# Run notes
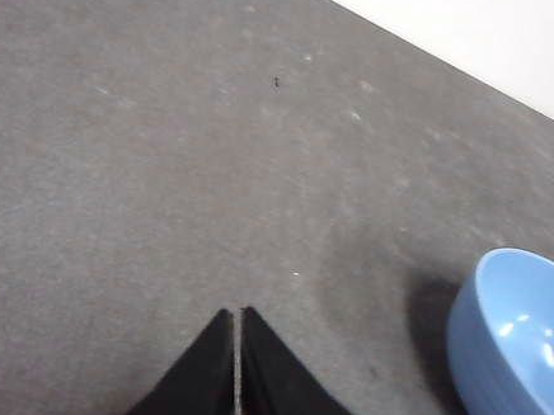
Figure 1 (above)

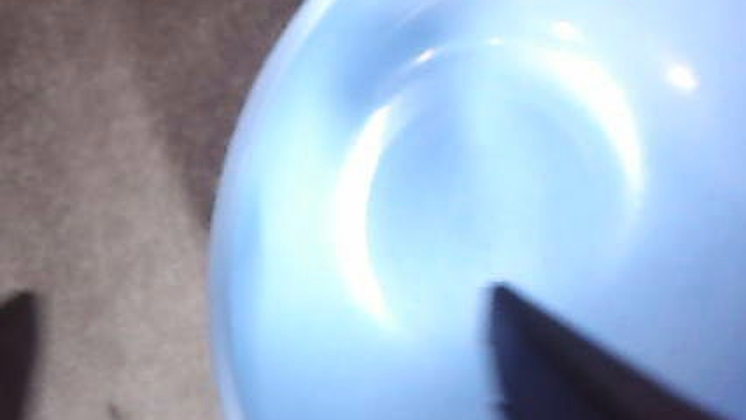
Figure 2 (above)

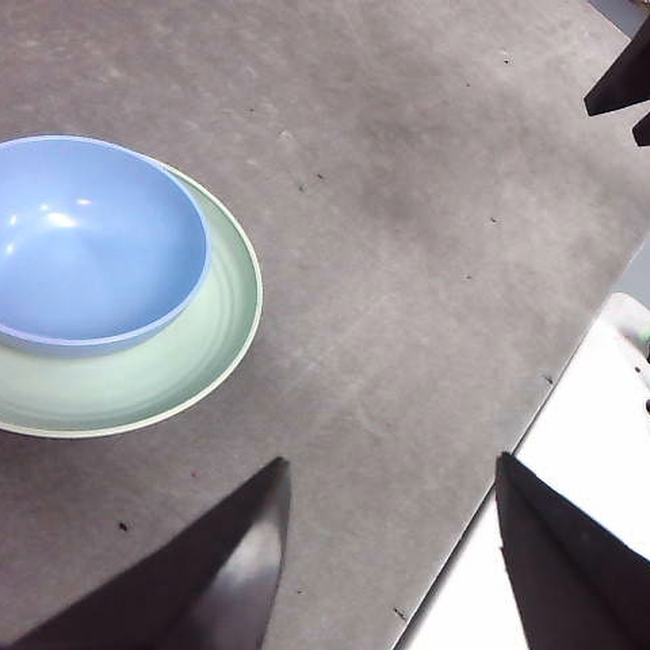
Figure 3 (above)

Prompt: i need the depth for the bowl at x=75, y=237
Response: 35.1 centimeters

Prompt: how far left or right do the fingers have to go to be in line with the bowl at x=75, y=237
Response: 18.2 centimeters to the left

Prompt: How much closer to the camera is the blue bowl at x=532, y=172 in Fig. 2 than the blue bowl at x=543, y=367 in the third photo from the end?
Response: 16.3 centimeters

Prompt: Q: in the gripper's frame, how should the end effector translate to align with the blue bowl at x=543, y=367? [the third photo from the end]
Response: 17.3 centimeters to the right / 14.2 centimeters down

